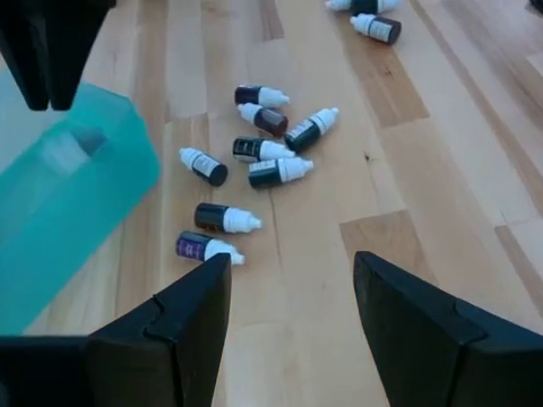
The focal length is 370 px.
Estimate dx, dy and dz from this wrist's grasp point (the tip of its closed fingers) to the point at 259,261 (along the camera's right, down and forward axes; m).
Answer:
(-0.015, 0.020, 0.139)

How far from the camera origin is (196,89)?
36.3cm

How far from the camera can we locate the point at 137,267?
0.874 feet

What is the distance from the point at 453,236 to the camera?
0.756 feet

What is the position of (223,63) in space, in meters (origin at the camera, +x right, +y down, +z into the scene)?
(-0.049, -0.143, 0.374)

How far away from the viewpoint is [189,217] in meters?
0.281

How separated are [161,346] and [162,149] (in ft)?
0.958

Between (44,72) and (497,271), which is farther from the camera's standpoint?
(44,72)

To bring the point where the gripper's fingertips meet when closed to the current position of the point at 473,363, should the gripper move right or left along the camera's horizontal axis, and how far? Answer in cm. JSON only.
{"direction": "right", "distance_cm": 2.4}

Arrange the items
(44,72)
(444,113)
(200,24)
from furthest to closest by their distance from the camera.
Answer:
1. (200,24)
2. (444,113)
3. (44,72)

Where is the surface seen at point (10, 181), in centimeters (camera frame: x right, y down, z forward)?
(-25.6, -2.2, 34.9)

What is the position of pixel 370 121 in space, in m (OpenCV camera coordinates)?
(0.078, -0.065, 0.293)

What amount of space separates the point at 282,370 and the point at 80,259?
0.173m

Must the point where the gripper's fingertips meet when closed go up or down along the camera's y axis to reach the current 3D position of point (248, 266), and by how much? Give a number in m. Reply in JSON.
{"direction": "down", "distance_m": 0.023}

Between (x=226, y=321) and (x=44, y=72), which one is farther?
(x=44, y=72)

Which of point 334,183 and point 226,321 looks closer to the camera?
point 226,321

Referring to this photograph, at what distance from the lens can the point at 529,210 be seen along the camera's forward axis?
0.229 metres

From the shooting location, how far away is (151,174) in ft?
0.987

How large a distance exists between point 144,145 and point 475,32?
11.76 inches

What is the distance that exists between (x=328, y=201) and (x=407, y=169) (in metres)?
0.061

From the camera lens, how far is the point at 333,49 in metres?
0.351

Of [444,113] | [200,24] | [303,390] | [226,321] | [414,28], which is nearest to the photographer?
[226,321]

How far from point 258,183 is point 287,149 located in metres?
0.036

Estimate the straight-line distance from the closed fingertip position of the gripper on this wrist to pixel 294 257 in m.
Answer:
0.137

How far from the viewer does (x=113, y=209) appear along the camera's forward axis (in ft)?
0.922

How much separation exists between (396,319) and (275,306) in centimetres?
15.8

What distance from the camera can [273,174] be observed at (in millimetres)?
267
